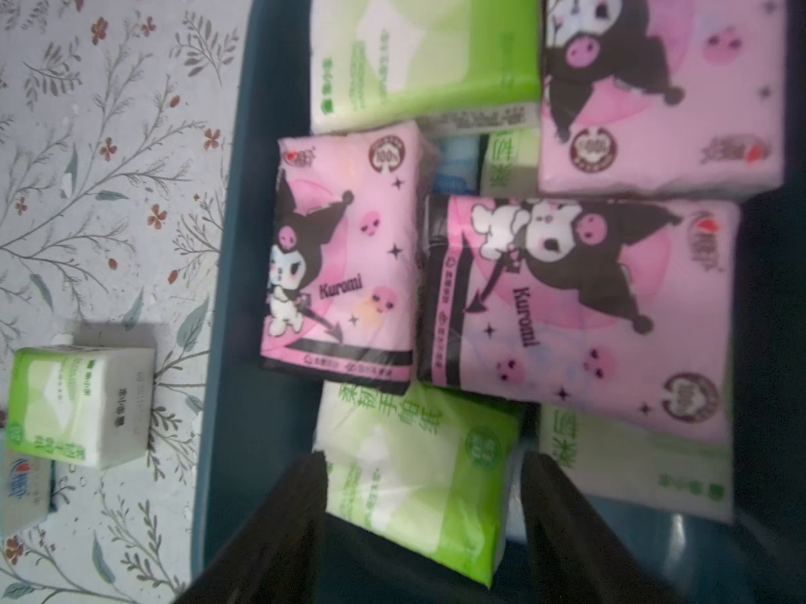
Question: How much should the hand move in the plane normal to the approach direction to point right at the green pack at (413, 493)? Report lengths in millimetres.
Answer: 3 mm left and 32 mm down

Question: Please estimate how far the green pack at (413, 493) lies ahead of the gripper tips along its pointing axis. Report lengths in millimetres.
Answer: 17 mm

